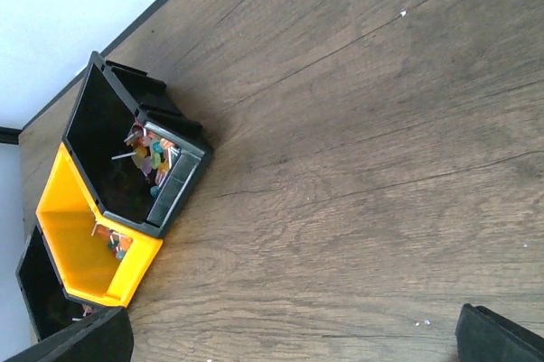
The yellow bin at (93, 276) is the target; the vertical direction the black bin at (109, 121) needs to travel in the image is down.
On the horizontal axis of the image, the gripper is positioned relative to the yellow bin at (93, 276) on the right.
to line up with the gripper, the black bin at (109, 121) should go in the frame to the right.
